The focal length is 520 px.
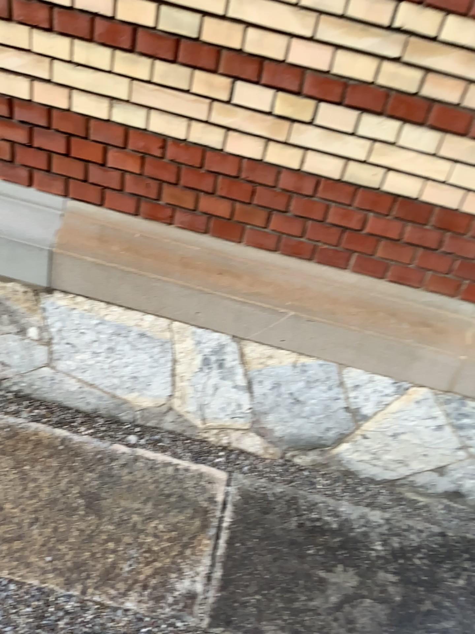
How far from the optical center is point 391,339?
1.80 metres

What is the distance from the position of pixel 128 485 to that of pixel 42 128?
126cm

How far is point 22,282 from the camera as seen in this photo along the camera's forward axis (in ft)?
6.02

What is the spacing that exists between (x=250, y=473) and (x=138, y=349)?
0.66 metres

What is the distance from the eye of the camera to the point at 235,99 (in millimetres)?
1554

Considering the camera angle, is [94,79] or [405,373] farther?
[405,373]

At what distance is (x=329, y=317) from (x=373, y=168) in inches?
20.0

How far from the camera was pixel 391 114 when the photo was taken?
152 centimetres

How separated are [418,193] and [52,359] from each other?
1.45 meters

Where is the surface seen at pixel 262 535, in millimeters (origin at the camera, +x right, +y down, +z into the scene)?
(90, 788, 1827)

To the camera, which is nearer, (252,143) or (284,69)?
(284,69)

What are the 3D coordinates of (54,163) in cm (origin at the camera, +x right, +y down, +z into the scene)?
(-61, -49, 173)

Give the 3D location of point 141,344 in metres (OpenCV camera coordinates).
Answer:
(-0.35, 0.13, 1.92)

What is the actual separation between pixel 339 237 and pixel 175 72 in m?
0.72

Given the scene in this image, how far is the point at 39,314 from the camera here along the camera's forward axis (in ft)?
6.31

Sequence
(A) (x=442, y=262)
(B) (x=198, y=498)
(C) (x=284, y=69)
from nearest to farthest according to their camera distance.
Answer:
(C) (x=284, y=69)
(A) (x=442, y=262)
(B) (x=198, y=498)

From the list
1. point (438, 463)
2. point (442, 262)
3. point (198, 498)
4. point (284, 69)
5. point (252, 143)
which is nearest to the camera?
point (284, 69)

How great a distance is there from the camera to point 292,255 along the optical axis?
1782 mm

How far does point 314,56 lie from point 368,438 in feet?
4.44

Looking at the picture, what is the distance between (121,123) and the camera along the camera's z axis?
1.64 meters

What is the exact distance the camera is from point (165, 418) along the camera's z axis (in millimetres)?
2086

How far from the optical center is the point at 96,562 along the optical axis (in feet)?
5.30

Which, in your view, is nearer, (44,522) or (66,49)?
(66,49)
